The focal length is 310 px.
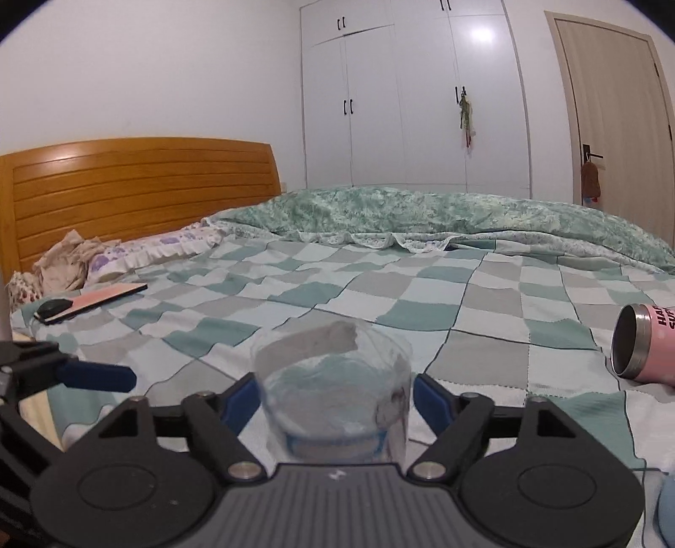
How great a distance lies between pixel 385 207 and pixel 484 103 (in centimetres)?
123.1

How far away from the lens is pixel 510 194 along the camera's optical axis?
1.607 m

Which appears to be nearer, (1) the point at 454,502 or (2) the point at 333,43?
(1) the point at 454,502

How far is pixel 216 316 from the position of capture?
0.412 m

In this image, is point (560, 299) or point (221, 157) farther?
point (221, 157)

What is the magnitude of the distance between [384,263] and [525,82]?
5.630 feet

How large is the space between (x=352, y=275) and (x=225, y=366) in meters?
0.344

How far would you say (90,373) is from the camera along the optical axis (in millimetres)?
136

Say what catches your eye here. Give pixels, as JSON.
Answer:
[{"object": "clear cup", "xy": [333, 380]}]

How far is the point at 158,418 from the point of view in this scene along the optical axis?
0.245 ft

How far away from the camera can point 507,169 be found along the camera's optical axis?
1.567 m

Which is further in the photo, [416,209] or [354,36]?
[354,36]

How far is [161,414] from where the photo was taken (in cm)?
7.6

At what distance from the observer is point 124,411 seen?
6.9cm

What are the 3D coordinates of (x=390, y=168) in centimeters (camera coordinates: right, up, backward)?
(30.7, 88.5, -193.9)

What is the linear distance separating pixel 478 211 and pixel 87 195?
4.651 ft

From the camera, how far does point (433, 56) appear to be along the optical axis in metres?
1.509

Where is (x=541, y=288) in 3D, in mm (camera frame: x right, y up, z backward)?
(345, 23, -471)
